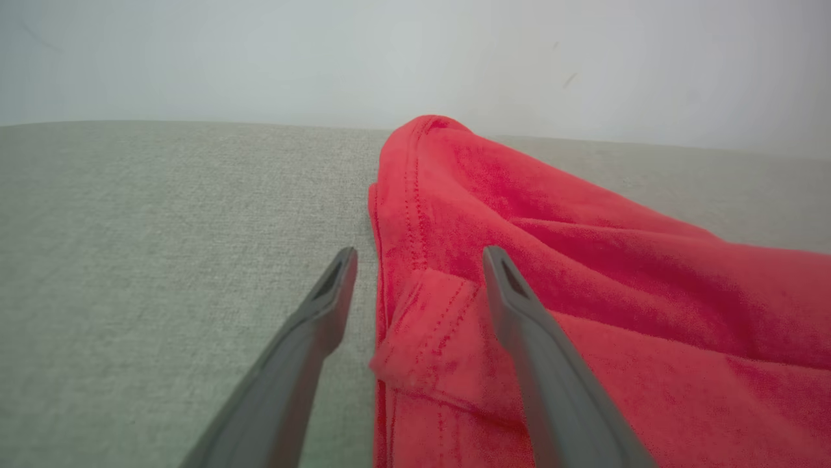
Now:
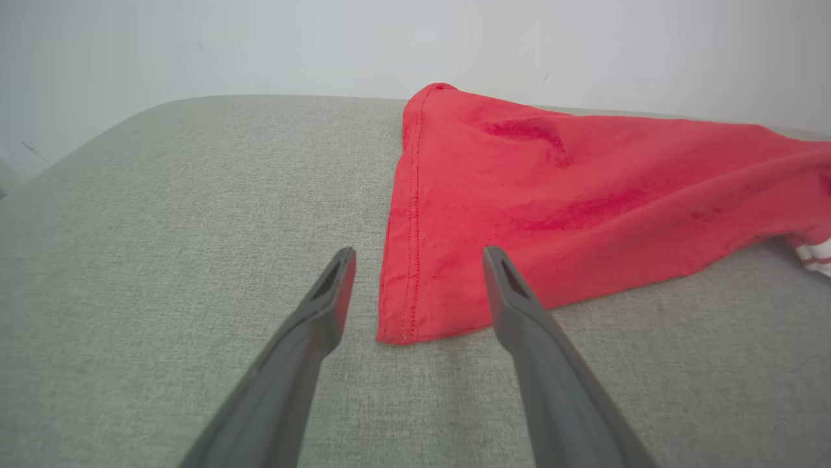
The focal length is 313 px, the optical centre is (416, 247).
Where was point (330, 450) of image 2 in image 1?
out of view
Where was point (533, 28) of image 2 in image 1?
[564, 17]
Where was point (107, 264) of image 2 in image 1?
out of view
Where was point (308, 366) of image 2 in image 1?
on the gripper
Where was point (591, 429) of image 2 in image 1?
on the gripper
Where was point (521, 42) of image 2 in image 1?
[543, 37]
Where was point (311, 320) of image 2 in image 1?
on the gripper
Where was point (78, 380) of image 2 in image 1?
out of view
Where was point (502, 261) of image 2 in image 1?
on the gripper
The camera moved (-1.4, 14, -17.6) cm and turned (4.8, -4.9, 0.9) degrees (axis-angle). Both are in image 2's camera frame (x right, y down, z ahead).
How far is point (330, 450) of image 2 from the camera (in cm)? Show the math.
Match in image 1: out of view, so can't triangulate
Estimated depth ~ 12.4 cm
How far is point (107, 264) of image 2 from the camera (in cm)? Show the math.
Match in image 1: out of view, so can't triangulate
Estimated depth ~ 17.5 cm
